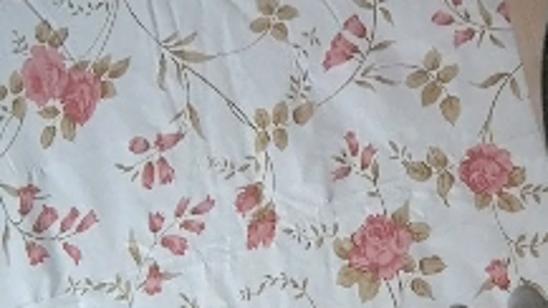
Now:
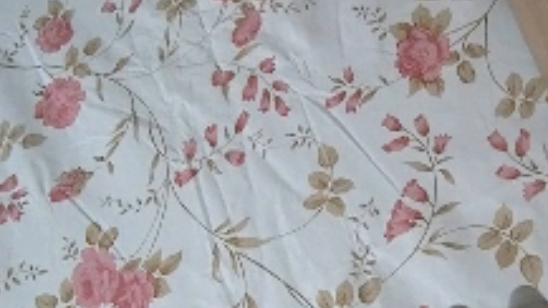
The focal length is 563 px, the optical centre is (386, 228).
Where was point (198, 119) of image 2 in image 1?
out of view
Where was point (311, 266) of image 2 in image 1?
[252, 85]
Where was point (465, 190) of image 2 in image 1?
[401, 30]
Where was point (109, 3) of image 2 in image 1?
out of view
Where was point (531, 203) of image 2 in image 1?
[459, 49]
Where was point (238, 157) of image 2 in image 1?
out of view
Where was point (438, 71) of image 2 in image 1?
out of view
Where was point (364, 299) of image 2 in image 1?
[298, 120]
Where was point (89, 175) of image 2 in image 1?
out of view
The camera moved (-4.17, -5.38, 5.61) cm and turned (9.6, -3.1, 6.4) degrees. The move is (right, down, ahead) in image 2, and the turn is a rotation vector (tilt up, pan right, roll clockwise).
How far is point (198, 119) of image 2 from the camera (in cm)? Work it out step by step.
Same point in image 1: out of view, so can't triangulate
Estimated depth ≈ 59.1 cm
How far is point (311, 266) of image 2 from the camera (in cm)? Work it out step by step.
Same point in image 1: (252, 85)
Lens distortion: small, but non-square pixels can throw off triangulation
Estimated depth ≈ 52.3 cm
